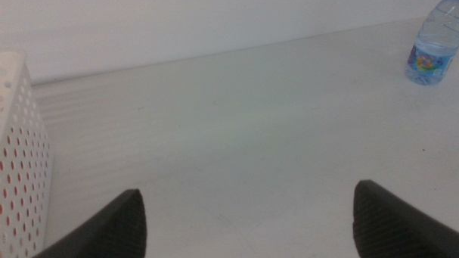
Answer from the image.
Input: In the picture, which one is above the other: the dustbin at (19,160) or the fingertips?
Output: the dustbin at (19,160)
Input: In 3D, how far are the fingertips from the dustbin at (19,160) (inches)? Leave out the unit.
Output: 11.3
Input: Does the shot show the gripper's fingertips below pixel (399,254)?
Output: no
